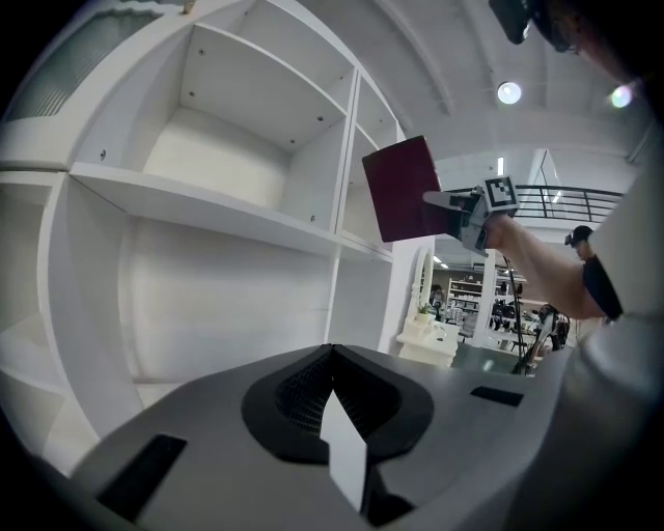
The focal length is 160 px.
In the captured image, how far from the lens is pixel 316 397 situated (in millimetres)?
78

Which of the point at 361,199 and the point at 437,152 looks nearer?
the point at 361,199

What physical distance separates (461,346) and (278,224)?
4.865 meters

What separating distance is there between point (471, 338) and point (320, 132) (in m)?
5.315

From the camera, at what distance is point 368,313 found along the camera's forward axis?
544 millimetres

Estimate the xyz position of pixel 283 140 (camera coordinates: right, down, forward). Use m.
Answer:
(-0.149, -0.393, 0.398)

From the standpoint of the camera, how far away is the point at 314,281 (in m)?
0.620

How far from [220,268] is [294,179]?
327 mm

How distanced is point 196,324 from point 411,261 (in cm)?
149.7

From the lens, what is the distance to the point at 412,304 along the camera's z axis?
1.288 m

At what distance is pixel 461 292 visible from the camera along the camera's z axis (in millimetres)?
5444

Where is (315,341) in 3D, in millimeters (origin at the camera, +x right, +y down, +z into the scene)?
(-70, 334, 654)

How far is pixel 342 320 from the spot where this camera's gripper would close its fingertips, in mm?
538

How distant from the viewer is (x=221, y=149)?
314 mm

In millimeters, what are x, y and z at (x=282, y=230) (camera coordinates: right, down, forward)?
(-87, -64, 268)

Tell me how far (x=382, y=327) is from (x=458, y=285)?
7195 mm

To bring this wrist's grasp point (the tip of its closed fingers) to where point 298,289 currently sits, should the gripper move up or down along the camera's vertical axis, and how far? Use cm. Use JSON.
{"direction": "down", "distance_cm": 3.2}

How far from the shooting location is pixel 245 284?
1.407ft

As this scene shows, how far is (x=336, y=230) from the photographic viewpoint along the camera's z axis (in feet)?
0.994

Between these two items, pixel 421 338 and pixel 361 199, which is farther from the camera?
pixel 421 338

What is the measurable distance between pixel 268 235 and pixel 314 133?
1.058 ft

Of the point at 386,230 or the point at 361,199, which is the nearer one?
the point at 386,230

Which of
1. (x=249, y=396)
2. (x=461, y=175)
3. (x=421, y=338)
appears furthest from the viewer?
(x=461, y=175)

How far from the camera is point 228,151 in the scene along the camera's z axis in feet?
1.079

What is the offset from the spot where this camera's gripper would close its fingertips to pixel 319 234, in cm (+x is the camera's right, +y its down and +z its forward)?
(-3.0, -10.9, 16.1)

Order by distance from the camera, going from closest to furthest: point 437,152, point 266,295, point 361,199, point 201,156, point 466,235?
point 466,235, point 201,156, point 266,295, point 361,199, point 437,152

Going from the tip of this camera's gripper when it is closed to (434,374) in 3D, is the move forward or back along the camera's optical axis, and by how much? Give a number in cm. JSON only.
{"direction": "back", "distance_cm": 5.7}
